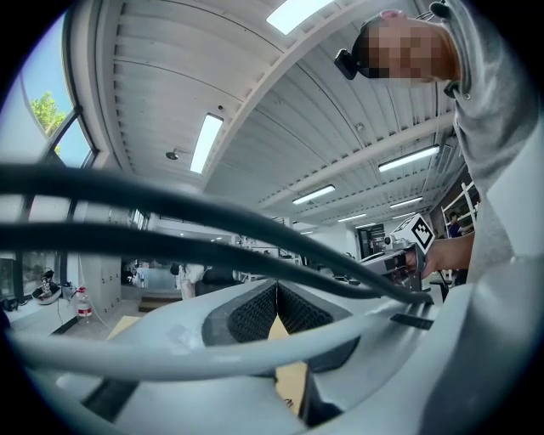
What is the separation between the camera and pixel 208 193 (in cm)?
339.8

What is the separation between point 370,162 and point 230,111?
2767mm

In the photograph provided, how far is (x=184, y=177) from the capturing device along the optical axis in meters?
2.56

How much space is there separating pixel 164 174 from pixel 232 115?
2218 mm

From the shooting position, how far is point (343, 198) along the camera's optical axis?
3986 mm

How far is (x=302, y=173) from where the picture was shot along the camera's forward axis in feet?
9.08

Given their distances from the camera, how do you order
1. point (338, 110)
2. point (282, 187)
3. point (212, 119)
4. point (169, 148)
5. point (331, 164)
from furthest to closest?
point (282, 187) > point (331, 164) > point (169, 148) > point (338, 110) > point (212, 119)

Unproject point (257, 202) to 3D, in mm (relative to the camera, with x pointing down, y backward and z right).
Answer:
(-465, -4191, -603)

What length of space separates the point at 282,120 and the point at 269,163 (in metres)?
0.97

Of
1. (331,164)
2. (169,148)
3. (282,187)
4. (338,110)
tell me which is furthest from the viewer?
(282,187)

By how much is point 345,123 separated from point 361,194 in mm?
2776

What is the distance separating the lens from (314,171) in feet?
8.72

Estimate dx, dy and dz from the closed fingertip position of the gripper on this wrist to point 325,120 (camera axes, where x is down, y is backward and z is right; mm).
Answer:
(-1419, -1384, 706)

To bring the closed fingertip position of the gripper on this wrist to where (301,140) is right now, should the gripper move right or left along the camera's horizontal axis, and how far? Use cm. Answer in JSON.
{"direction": "right", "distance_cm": 41.0}

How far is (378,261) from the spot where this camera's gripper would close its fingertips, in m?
0.20

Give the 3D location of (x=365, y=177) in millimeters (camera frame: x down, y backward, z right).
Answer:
(-1006, -2800, 2275)

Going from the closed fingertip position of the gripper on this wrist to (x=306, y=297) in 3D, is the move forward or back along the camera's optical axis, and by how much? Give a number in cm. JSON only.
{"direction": "back", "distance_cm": 4.3}

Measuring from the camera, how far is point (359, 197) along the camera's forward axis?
3665mm

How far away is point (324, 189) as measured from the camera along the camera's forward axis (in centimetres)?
276.6

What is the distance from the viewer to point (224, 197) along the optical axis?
3.61m

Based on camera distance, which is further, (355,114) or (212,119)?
(355,114)

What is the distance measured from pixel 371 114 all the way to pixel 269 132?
152.0cm

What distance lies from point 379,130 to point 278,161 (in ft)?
6.15

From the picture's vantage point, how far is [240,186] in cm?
318.5

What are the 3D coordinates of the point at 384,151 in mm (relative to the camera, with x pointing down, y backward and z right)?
(-1148, -1710, 1923)

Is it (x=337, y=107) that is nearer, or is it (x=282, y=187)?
(x=337, y=107)
